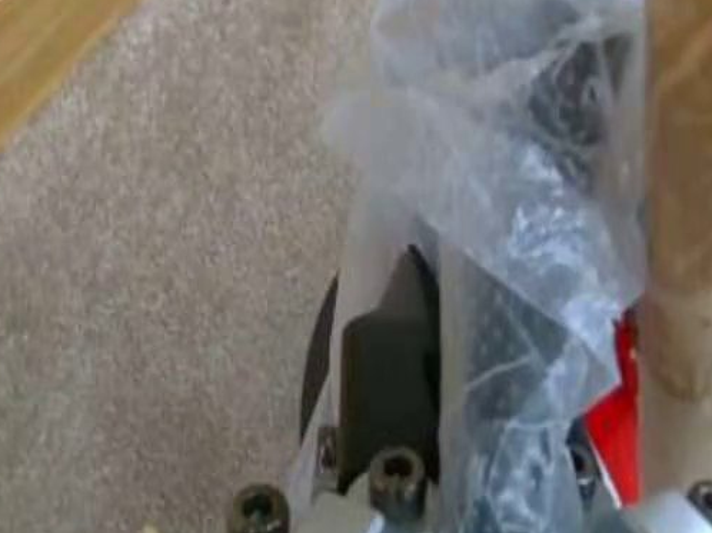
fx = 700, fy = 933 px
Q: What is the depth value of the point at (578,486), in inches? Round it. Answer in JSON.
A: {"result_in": 4}
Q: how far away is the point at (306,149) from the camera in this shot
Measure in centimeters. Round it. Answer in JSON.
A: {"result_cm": 50}
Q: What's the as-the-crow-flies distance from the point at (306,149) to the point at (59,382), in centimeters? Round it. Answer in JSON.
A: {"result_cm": 20}
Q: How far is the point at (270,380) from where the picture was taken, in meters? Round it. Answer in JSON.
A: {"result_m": 0.43}
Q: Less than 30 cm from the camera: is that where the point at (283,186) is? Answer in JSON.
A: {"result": false}
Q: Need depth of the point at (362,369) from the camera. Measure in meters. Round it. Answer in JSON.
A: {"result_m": 0.11}
